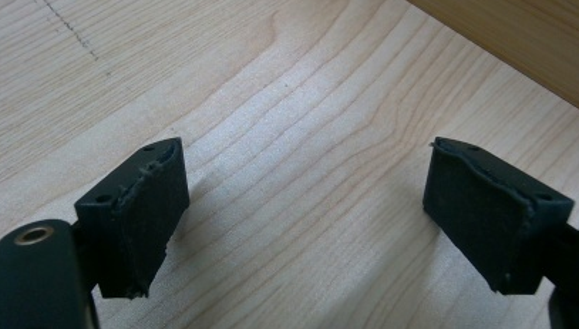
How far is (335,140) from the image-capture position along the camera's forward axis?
0.11m

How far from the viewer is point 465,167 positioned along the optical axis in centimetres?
7.5

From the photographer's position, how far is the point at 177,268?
0.09 meters

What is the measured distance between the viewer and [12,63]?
0.12m

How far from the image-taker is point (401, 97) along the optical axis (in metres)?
0.12

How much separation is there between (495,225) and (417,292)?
34 mm

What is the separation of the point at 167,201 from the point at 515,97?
0.429ft

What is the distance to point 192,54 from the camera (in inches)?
4.95

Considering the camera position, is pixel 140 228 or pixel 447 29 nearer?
pixel 140 228

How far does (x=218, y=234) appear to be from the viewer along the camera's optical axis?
0.316ft

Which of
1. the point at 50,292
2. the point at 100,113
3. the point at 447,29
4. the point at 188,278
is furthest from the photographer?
the point at 447,29

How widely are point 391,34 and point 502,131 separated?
0.06 m

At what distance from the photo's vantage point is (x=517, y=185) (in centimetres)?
6.4

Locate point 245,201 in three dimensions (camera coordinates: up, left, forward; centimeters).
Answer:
(-1.2, 1.4, 10.1)

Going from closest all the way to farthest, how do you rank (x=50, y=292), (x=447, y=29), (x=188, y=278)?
(x=50, y=292)
(x=188, y=278)
(x=447, y=29)

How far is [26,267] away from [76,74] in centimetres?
9.5

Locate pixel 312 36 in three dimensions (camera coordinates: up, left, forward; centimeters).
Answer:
(5.4, -1.0, 13.1)

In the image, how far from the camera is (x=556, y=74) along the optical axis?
0.12m

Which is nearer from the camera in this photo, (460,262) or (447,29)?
(460,262)

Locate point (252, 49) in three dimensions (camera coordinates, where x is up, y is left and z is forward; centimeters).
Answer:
(4.8, 1.5, 12.7)

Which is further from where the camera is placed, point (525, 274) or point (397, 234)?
point (397, 234)

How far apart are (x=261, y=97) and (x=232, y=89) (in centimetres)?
1.2

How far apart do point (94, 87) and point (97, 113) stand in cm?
1.3
